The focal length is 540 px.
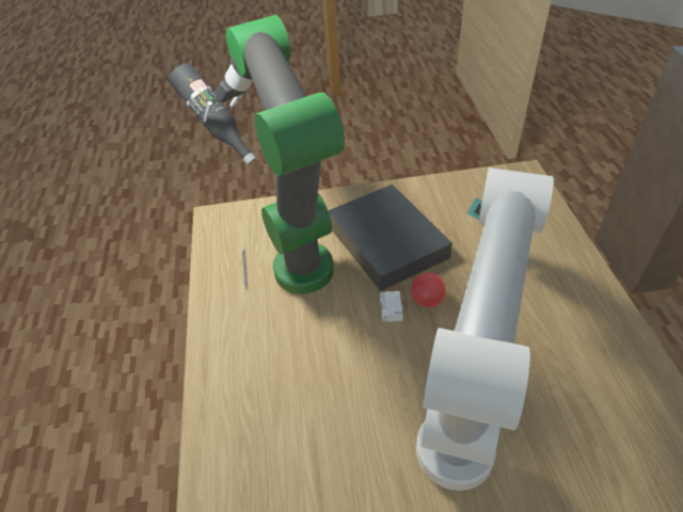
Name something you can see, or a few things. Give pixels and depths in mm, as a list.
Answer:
- box (388, 236): 1225 mm
- bottle (218, 115): 1401 mm

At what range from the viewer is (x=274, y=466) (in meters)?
0.93

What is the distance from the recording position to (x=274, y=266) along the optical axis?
1.20 m

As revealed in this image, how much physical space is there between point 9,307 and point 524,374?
7.410 feet

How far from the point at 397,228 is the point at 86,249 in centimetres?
174.8

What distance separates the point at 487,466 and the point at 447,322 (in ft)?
1.03

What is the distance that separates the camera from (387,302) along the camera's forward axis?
112.9 cm

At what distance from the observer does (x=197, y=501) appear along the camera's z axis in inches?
35.22

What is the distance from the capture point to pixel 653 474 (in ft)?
2.92

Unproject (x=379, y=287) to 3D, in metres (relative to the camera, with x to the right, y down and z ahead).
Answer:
(0.083, 0.069, 1.179)

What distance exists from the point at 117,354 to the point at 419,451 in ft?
4.89

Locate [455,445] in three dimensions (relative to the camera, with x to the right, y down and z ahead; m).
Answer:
(0.170, 0.283, 0.810)

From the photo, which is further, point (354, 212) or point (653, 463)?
point (354, 212)

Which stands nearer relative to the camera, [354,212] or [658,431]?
[658,431]

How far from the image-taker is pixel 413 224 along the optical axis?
4.092 ft

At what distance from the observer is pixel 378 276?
1.16 metres

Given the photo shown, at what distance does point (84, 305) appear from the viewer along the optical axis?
2.20 meters

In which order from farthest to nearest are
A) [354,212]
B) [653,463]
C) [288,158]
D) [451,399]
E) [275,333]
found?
[354,212] > [275,333] > [653,463] > [288,158] > [451,399]
